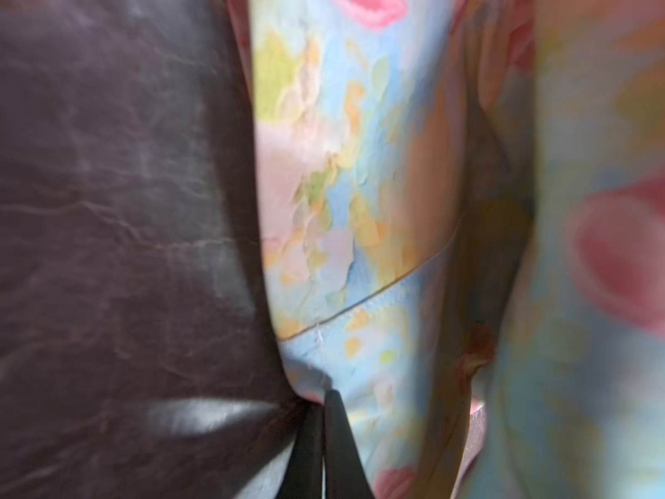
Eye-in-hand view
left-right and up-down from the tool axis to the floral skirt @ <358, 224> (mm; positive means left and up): -11, +54
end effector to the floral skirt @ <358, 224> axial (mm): 19
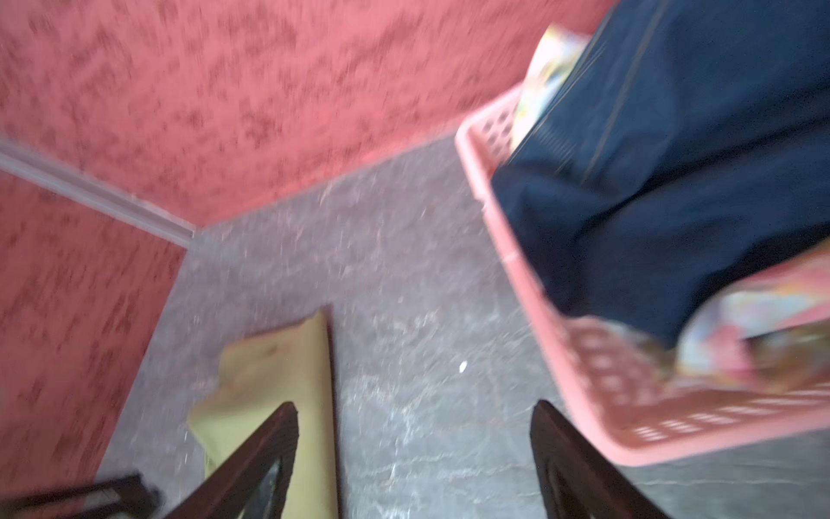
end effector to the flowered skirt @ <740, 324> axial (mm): 56
